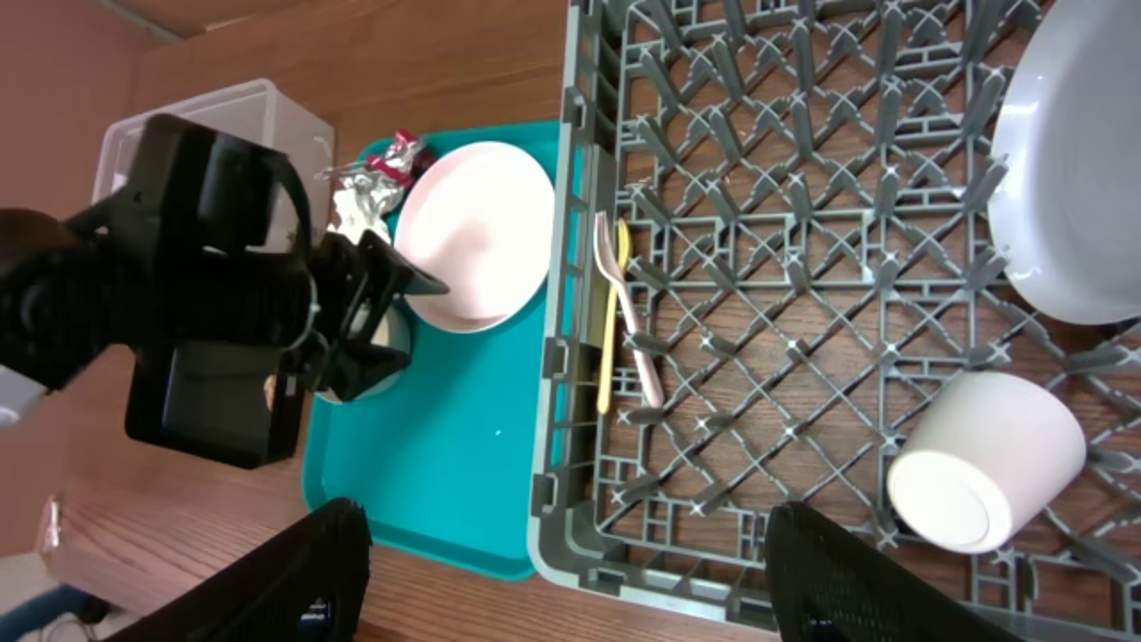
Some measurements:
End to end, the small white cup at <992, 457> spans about 10.3 centimetres.
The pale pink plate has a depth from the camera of 57.1 centimetres.
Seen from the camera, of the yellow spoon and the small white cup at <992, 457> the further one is the yellow spoon.
